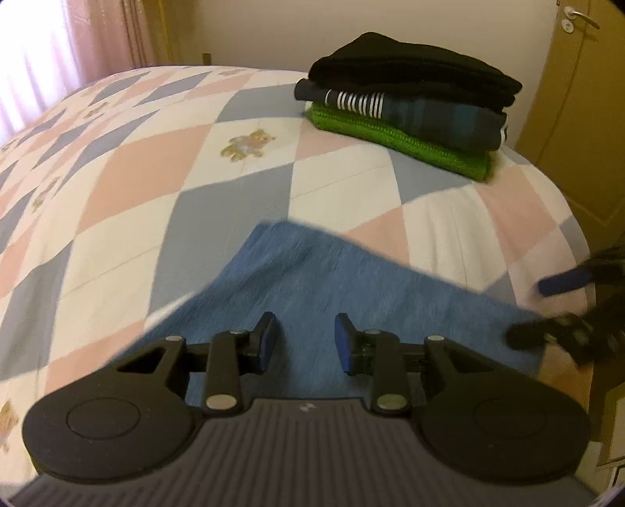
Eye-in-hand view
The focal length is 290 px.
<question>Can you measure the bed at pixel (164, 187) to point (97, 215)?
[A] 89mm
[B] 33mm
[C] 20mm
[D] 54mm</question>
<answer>[A] 89mm</answer>
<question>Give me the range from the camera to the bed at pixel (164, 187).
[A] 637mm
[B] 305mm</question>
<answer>[B] 305mm</answer>
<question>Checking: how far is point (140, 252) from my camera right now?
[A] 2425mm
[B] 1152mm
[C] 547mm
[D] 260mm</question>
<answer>[D] 260mm</answer>
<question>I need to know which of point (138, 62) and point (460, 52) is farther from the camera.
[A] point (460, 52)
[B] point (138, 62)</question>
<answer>[B] point (138, 62)</answer>
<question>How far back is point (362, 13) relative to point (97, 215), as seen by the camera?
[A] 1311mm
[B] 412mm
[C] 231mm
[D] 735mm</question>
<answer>[D] 735mm</answer>
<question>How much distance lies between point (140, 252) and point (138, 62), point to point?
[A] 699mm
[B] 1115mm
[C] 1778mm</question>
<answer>[C] 1778mm</answer>
